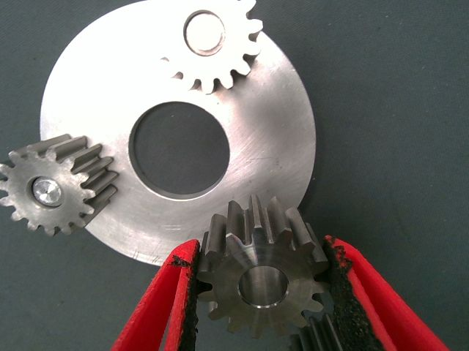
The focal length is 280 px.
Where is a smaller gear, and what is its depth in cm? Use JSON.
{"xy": [57, 186], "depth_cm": 11.5}
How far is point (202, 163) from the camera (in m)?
0.147
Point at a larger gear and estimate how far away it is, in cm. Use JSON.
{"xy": [262, 259], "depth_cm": 8.2}
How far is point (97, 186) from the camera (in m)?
0.121
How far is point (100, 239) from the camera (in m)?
0.151
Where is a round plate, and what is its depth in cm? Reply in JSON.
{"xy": [108, 78], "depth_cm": 13.0}
